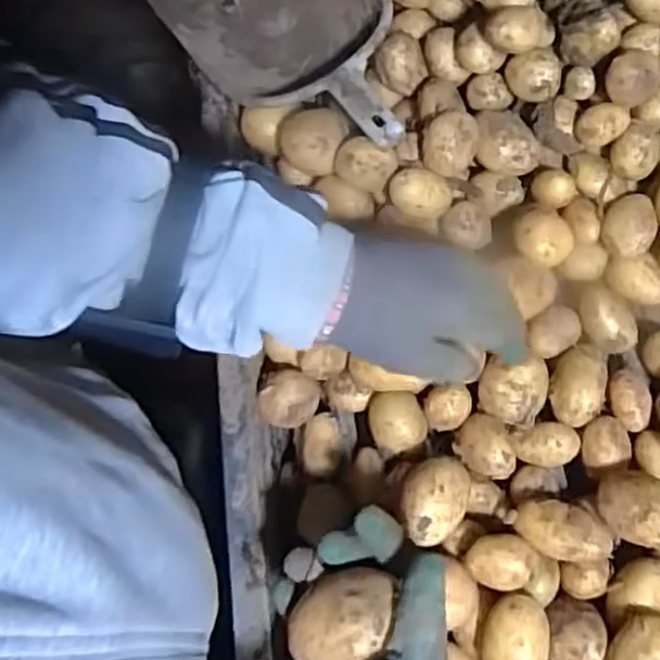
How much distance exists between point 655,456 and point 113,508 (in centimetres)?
36.8

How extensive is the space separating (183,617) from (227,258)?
18.7 cm

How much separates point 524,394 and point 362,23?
386 millimetres

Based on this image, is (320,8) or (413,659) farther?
(320,8)

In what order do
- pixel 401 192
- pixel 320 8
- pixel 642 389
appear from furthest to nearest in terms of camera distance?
pixel 320 8, pixel 401 192, pixel 642 389

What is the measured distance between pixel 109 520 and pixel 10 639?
0.071m

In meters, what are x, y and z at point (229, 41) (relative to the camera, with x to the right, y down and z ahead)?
(-0.096, -0.281, 0.682)

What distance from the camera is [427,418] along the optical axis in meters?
0.550

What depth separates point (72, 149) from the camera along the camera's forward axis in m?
0.376

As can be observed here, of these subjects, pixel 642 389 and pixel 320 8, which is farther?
pixel 320 8

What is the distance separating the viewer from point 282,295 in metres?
0.433

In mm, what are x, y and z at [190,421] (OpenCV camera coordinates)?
(-134, 86, 793)

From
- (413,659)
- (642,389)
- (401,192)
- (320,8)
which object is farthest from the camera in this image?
(320,8)

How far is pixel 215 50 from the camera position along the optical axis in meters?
0.672

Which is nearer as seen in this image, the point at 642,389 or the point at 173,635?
the point at 173,635

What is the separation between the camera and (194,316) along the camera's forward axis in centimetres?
42.6

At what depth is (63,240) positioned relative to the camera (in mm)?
397

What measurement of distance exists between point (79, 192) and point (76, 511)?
154mm

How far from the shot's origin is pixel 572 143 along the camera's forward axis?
1.817 feet

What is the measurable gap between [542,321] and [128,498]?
327mm

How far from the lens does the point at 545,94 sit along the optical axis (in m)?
0.551

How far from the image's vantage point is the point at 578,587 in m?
0.487

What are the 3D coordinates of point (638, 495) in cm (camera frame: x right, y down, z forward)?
(20.9, 11.2, 46.9)
